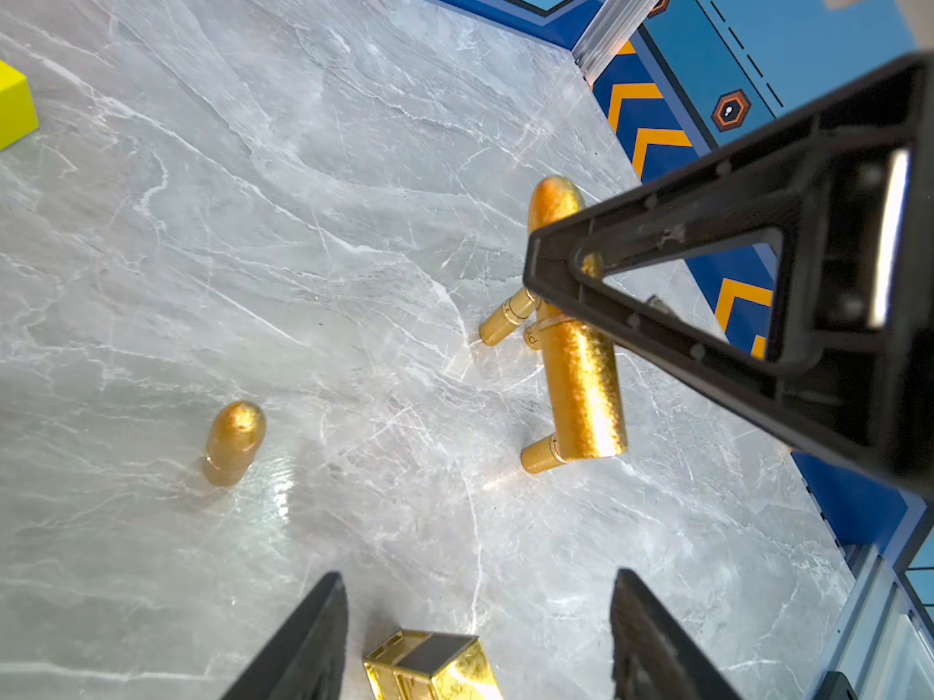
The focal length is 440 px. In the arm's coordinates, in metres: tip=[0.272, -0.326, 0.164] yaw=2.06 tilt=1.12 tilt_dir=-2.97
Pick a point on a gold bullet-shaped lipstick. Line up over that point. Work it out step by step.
Gold bullet-shaped lipstick: at (236, 435)
Going straight down, the gripper lands at: (306, 615)
Error right in the picture ≈ -0.051 m
Error up in the picture ≈ 0.047 m
Picture right, in the arm's axes = (cos(yaw), sin(yaw)) = (cos(2.06), sin(2.06)) = (-0.470, 0.883)
Picture up, in the arm's axes = (-sin(yaw), cos(yaw)) = (-0.883, -0.470)
Move = error right × picture right + error up × picture up = -0.051 × (-0.470, 0.883) + 0.047 × (-0.883, -0.470) = (-0.018, -0.067) m
Target = tip + move = (0.272, -0.326) + (-0.018, -0.067) = (0.254, -0.393) m
Distance to move = √((-0.018)² + (-0.067)²) = 0.069 m
Lined up before moving (within 0.02 m)? 0.069 ≥ 0.02, so no
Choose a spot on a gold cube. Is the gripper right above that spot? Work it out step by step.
Gold cube: at (432, 678)
Going straight down, the gripper lands at: (306, 615)
Error right in the picture ≈ 0.028 m
Error up in the picture ≈ -0.020 m
Picture right, in the arm's axes = (cos(yaw), sin(yaw)) = (cos(2.06), sin(2.06)) = (-0.470, 0.883)
Picture up, in the arm's axes = (-sin(yaw), cos(yaw)) = (-0.883, -0.470)
Move = error right × picture right + error up × picture up = 0.028 × (-0.470, 0.883) + (-0.020) × (-0.883, -0.470) = (0.005, 0.034) m
Target = tip + move = (0.272, -0.326) + (0.005, 0.034) = (0.277, -0.292) m
Distance to move = √(0.005² + 0.034²) = 0.034 m
Lined up (within 0.02 m)? 0.034 ≥ 0.02, so no
